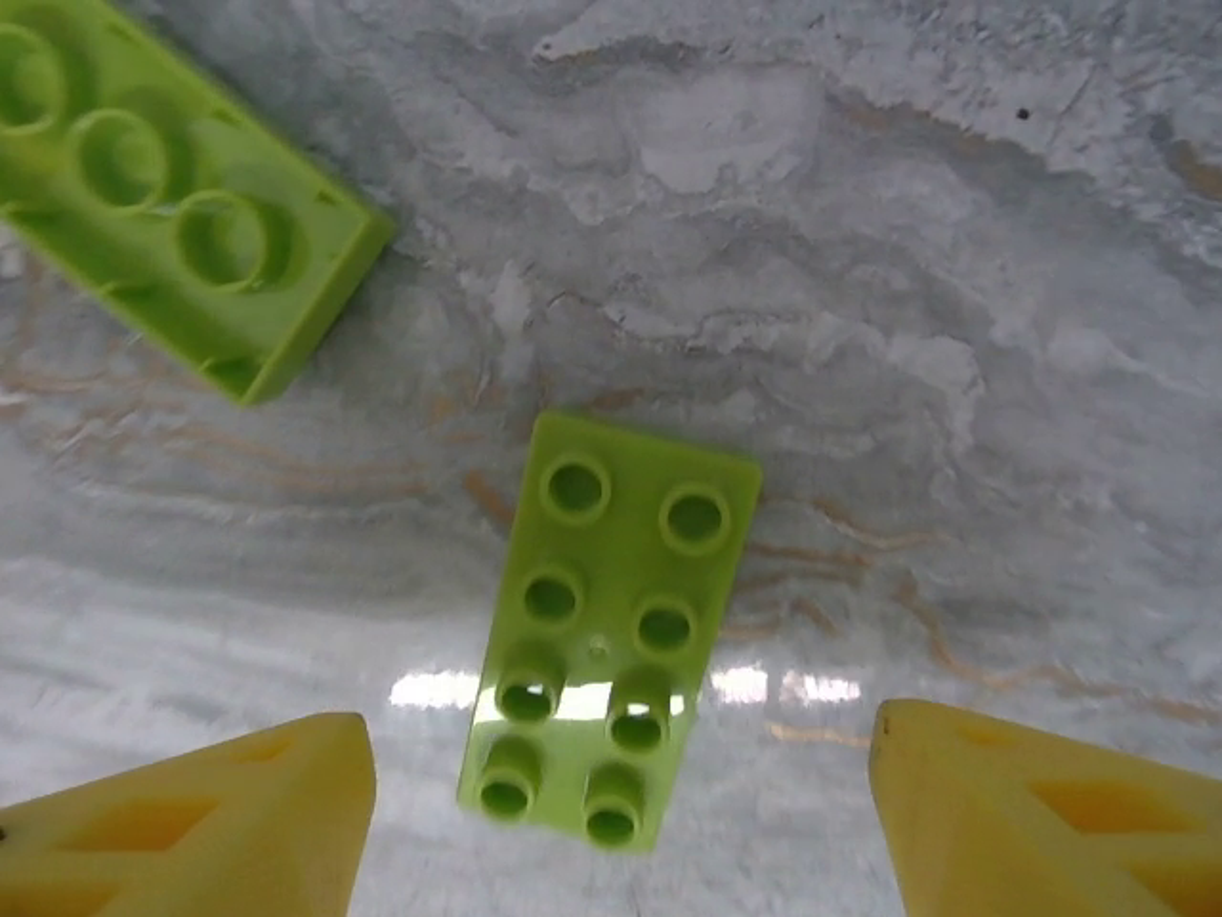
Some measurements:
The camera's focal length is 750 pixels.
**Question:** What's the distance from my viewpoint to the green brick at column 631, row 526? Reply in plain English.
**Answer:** The estimated depth of the green brick at column 631, row 526 from the camera is 10.3 centimeters.

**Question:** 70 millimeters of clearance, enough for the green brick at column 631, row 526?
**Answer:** Yes

